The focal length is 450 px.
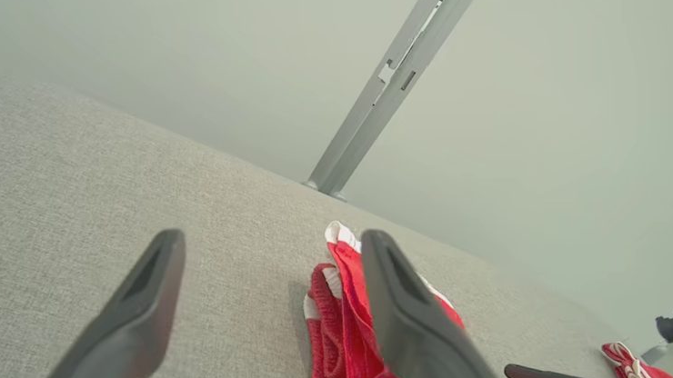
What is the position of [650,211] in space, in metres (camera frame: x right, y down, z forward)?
(0.628, 0.048, 0.998)

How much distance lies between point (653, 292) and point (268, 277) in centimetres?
110.5

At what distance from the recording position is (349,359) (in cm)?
26.2

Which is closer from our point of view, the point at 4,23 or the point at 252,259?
the point at 252,259

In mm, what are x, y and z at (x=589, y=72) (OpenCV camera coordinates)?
(422, -196, 835)

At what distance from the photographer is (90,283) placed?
25.0cm

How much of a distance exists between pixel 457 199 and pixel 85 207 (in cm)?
76.3

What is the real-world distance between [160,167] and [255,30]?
0.388 m

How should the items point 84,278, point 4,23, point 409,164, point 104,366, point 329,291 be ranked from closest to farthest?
point 104,366
point 84,278
point 329,291
point 4,23
point 409,164

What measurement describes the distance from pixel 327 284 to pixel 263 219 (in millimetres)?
124

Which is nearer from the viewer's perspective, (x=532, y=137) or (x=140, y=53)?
(x=140, y=53)

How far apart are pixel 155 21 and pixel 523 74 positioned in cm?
61.3

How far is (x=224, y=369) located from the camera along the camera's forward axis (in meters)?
0.257

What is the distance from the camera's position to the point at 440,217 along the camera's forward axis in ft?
3.130

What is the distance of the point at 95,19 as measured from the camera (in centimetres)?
64.7

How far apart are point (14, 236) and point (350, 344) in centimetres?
22.2

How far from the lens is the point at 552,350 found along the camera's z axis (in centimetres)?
51.6

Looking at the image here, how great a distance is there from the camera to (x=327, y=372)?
0.904ft

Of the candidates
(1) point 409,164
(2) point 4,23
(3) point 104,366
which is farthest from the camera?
(1) point 409,164

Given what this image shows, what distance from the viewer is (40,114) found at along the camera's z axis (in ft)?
1.197

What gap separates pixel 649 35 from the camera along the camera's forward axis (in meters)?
0.818

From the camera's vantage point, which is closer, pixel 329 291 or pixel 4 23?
pixel 329 291

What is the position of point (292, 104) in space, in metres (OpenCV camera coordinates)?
(-0.076, -0.149, 0.779)
